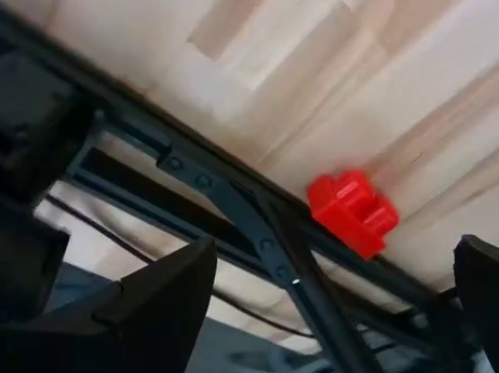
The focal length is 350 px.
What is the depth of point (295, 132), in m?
0.223
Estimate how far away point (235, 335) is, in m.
0.408
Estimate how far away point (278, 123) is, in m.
0.218
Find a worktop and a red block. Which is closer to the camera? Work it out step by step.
Worktop: pixel (472, 88), depth ≈ 20.5 cm
Red block: pixel (352, 211), depth ≈ 23.5 cm
Depths: 20.5 < 23.5
Closer to the camera: worktop
